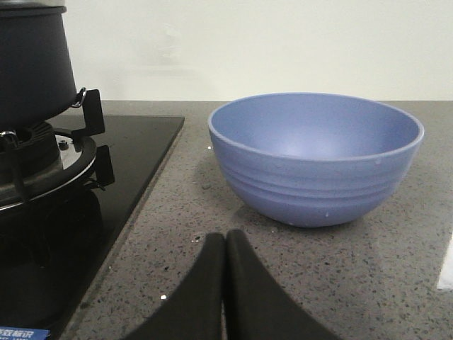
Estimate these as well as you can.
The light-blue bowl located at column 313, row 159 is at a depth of 0.190 m.
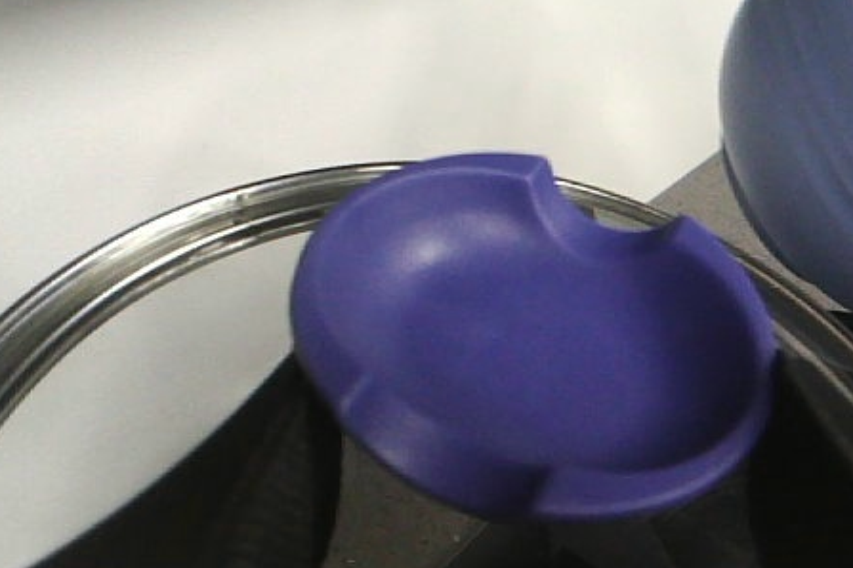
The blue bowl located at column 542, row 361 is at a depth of 0.123 m.
